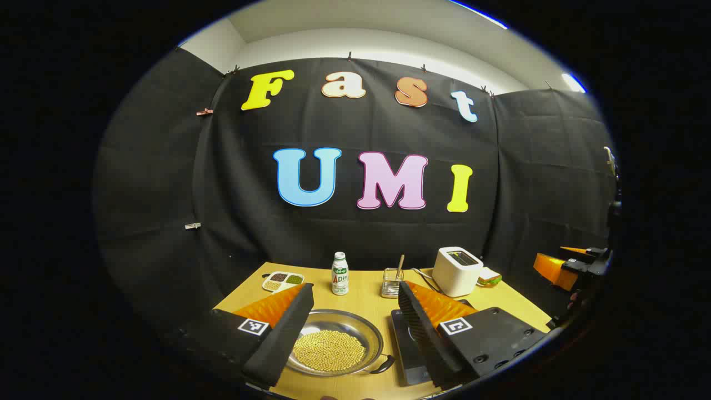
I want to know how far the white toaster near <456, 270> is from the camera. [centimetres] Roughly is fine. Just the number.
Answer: 53
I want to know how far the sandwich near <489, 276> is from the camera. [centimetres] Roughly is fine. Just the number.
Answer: 57
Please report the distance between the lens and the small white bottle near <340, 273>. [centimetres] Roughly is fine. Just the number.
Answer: 61
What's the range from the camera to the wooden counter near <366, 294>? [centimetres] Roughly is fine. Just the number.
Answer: 63
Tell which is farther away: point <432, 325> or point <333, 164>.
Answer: point <333, 164>
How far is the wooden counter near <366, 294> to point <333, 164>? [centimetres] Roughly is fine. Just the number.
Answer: 69
